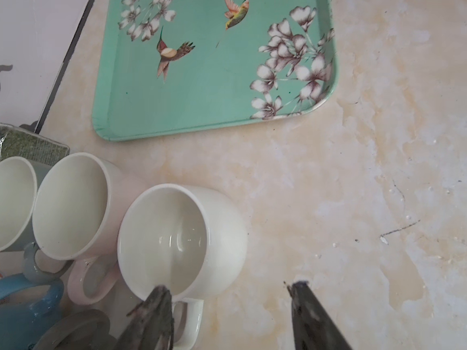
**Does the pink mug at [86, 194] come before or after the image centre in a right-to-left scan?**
After

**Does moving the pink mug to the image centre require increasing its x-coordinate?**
Yes

